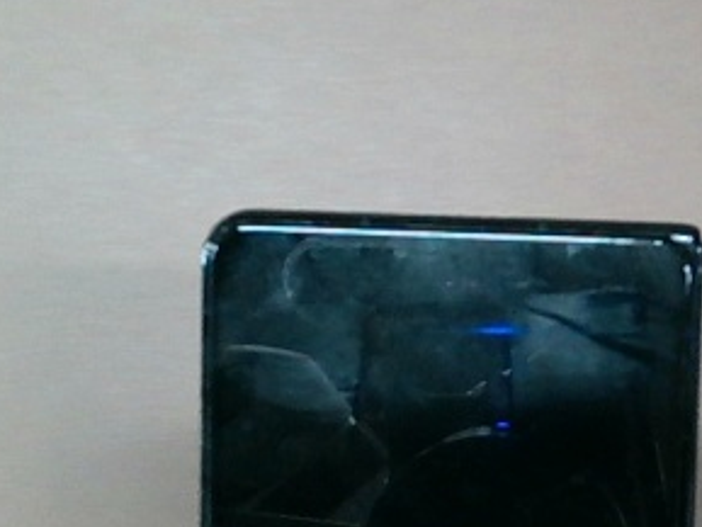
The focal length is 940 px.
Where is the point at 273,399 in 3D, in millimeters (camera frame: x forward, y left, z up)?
(133, 10, -19)

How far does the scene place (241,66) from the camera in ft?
0.668

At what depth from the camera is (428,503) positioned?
0.128 m

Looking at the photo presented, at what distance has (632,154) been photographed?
0.635 ft

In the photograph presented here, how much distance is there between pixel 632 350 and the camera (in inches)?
4.83

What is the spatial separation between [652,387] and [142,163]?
0.123 m

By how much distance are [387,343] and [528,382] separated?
0.020m

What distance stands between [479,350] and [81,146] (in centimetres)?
11.3

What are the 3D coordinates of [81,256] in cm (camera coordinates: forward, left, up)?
(20.5, 5.5, 0.1)

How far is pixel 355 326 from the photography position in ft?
0.429

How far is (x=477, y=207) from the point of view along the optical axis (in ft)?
0.645

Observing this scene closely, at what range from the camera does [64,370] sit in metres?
0.204

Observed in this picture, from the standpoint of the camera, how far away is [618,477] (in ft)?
0.402

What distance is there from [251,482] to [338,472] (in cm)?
1.3

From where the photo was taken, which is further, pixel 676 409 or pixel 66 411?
pixel 66 411

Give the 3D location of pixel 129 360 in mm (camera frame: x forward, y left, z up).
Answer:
(203, 45, -21)

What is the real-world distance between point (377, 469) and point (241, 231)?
38 mm

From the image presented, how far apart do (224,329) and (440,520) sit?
40 mm

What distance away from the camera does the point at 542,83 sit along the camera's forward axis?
197 mm

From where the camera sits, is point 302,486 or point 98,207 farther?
point 98,207
